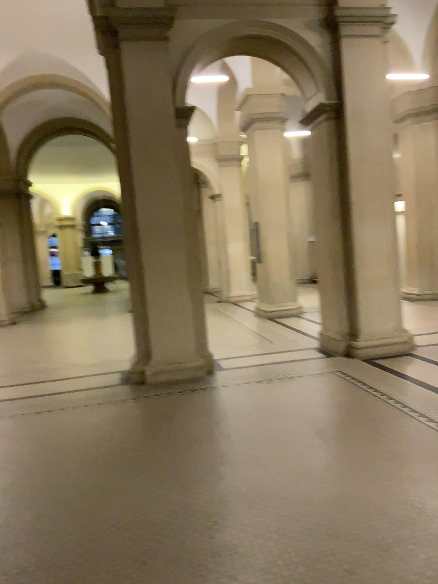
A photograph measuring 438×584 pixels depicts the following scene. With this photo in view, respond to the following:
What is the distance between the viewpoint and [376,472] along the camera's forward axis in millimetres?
3064

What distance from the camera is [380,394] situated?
15.1 feet

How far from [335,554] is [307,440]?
1.38m

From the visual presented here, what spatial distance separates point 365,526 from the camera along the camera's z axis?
249cm

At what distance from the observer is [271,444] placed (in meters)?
3.64

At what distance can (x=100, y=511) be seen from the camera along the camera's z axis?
9.42 ft

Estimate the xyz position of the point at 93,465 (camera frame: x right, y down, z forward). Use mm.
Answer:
(-905, 1308, 3535)

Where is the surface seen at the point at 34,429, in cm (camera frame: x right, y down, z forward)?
(-168, 131, 445)

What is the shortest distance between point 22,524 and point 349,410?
270 cm

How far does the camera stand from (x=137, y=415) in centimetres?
458

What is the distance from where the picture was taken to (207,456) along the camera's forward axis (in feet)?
11.6

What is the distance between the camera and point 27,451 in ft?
12.9

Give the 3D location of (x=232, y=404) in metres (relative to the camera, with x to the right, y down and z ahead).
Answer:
(0.14, 1.14, 4.70)

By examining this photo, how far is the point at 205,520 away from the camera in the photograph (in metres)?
2.69
